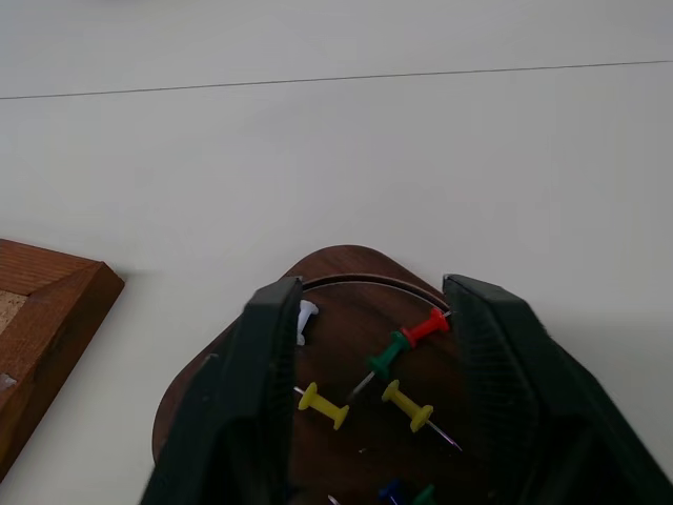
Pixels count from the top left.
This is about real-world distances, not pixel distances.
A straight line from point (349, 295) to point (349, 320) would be 0.4 inches long.
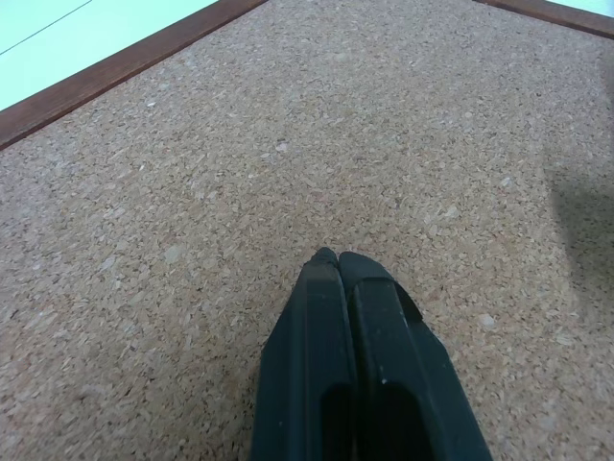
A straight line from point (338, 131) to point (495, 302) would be 3.1 inches long.
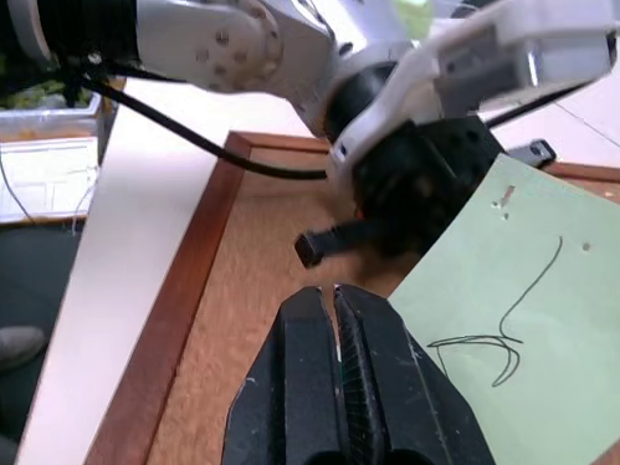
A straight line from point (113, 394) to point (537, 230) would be 5.4 inches long.
